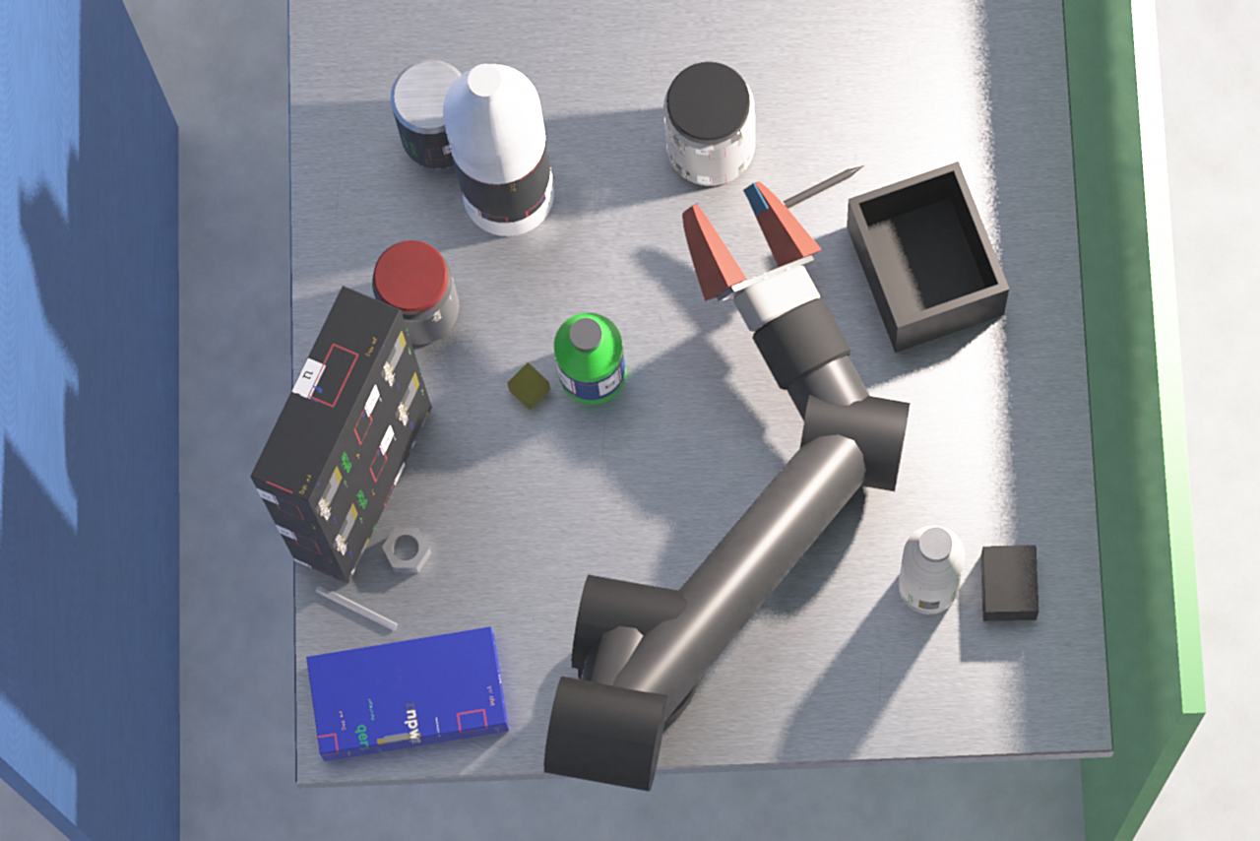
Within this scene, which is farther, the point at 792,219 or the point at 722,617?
the point at 792,219

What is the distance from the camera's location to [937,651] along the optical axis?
356.7cm

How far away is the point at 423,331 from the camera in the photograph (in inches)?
142.41

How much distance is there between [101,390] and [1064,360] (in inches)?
39.35

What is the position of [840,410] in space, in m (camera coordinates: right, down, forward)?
(0.191, -0.009, 3.504)

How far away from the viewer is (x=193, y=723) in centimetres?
439.2

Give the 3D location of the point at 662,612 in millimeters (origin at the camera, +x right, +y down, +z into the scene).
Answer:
(29, 167, 3350)

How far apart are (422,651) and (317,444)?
314mm

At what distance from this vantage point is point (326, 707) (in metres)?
3.534

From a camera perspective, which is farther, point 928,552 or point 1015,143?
point 1015,143

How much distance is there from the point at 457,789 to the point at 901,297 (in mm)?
995

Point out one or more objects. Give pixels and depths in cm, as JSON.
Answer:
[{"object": "jar", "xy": [417, 289], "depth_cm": 356.5}]

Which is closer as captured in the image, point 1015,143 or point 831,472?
point 831,472

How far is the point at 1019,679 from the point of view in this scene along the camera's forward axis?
11.671 feet

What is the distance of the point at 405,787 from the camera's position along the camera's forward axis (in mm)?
4364

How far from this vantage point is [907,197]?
3.631 meters

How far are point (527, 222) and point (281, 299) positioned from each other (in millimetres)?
915

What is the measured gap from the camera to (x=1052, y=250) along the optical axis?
3.665 m
